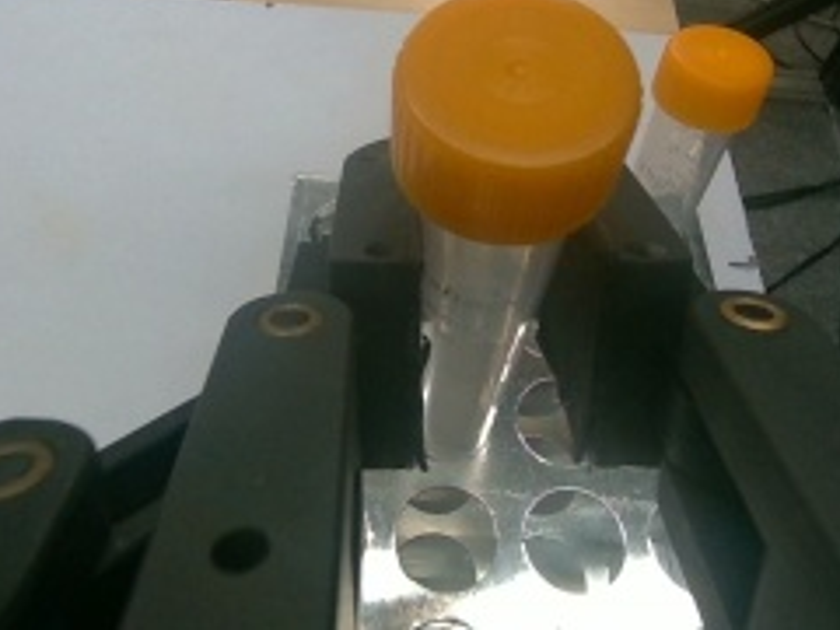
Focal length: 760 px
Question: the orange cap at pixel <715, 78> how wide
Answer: 2.0 cm

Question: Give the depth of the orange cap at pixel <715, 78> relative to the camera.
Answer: 14.2 cm

